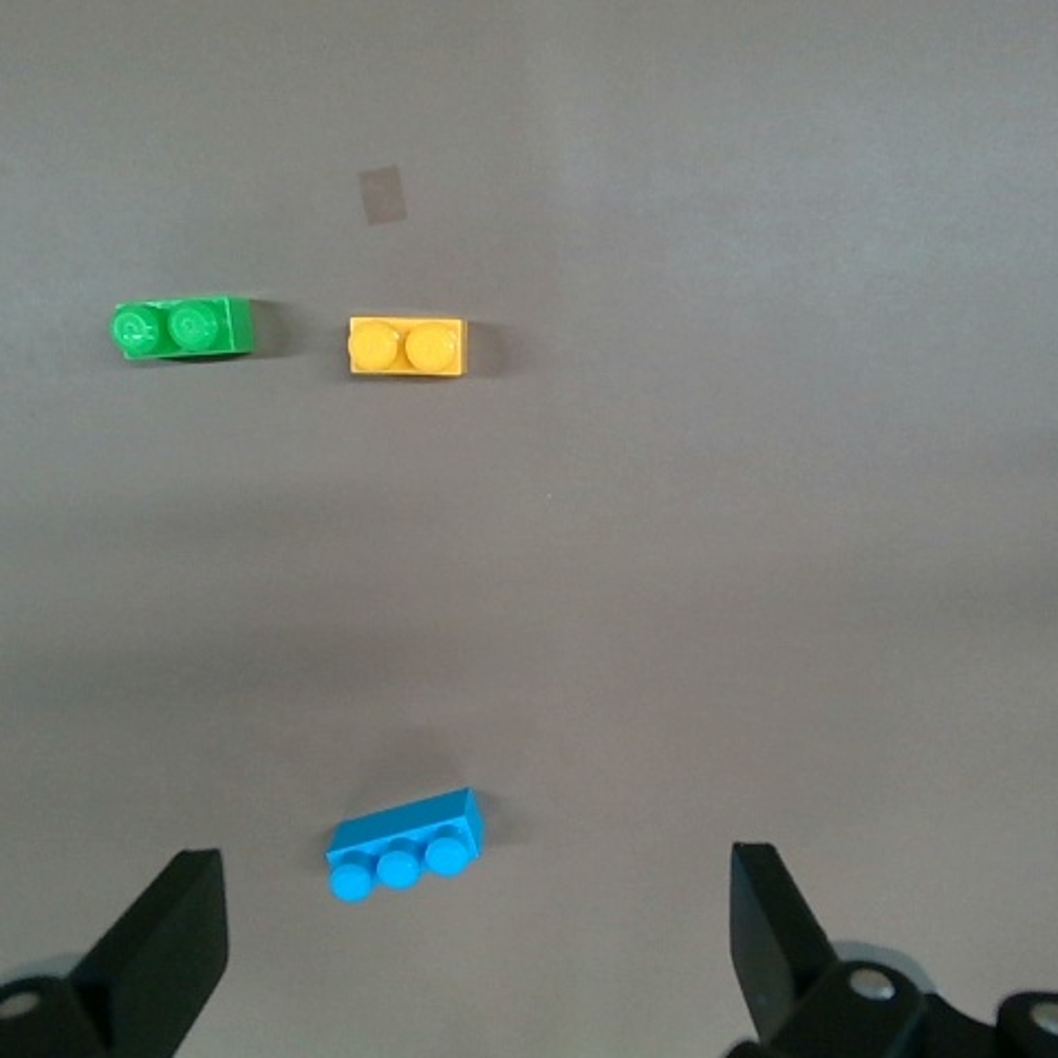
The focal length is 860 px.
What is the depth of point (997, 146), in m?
0.488
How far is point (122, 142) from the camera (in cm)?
48.6
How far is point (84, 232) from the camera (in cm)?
49.7
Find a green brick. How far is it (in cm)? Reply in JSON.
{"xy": [184, 329], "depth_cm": 45.7}
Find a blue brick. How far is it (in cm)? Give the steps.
Pixel: (402, 845)
Edge pixels: (330, 866), (483, 825)
Size in pixels = sqrt((483 - 330)^2 + (866 - 825)^2) = 158 px
Physical size: about 10.1 cm
Distance from the camera = focal length * physical size / size in pixels = 860 * 10.1 / 158 = 55.0 cm
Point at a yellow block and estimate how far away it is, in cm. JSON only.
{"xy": [408, 347], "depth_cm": 46.9}
